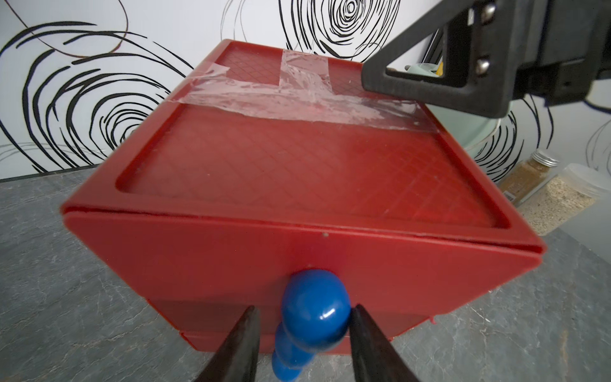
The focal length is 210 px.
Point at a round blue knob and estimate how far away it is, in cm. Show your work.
Location: (315, 308)
Edges: (281, 311), (350, 311)
Size in pixels = 350 - 281 = 69 px
Actual size ≈ 2.8 cm
Distance from the camera = focal length · actual size / size in pixels = 210 · 2.8 / 69 = 8.5 cm
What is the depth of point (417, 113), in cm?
16.0
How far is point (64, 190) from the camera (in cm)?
33.4
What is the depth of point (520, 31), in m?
0.096
